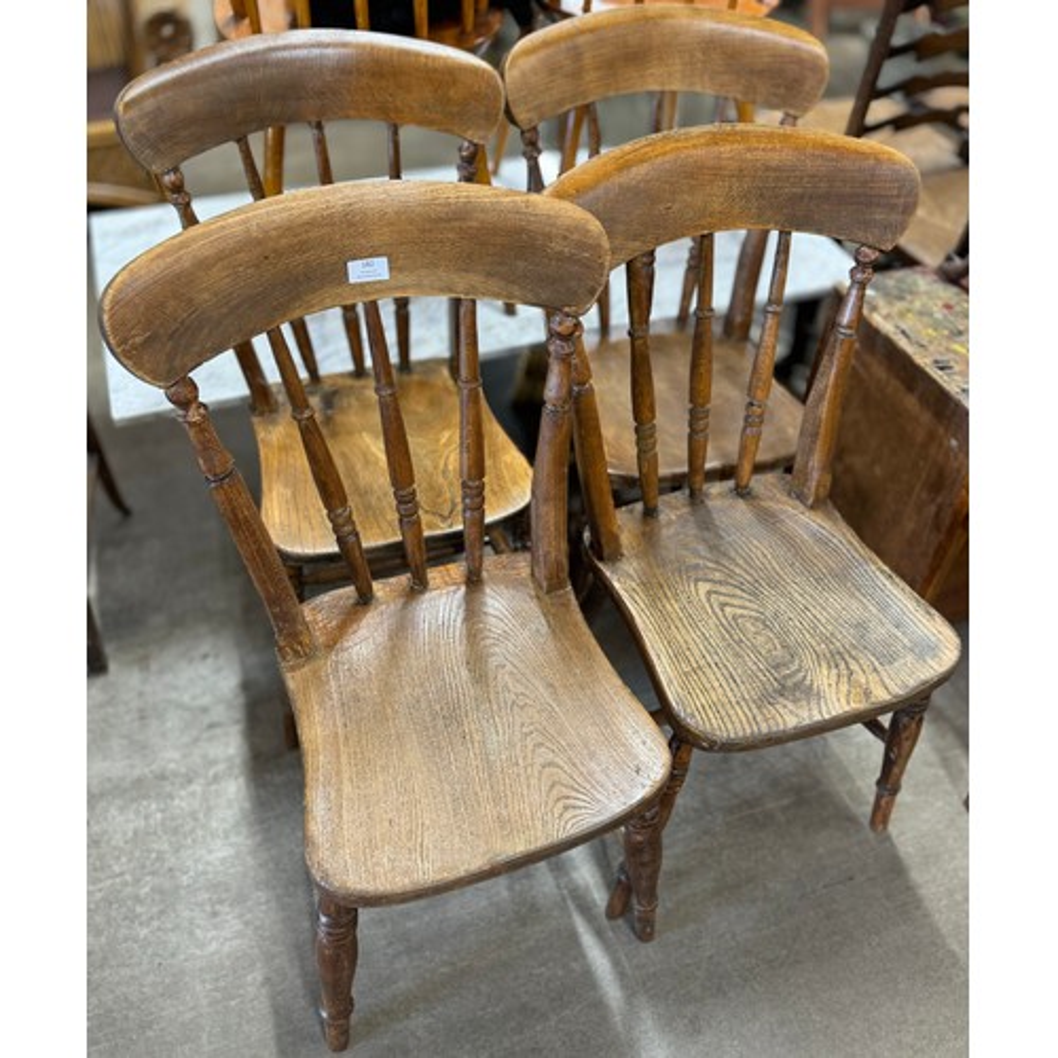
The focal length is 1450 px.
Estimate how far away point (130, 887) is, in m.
1.779
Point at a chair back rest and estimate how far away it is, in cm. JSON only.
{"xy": [345, 271], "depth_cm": 134.7}
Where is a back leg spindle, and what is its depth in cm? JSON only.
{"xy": [644, 377], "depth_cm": 157.5}
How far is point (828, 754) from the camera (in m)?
1.950
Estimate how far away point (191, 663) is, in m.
2.042
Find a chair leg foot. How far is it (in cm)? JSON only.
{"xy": [335, 968], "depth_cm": 149.4}
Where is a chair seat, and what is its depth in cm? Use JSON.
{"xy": [460, 733], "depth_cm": 146.2}
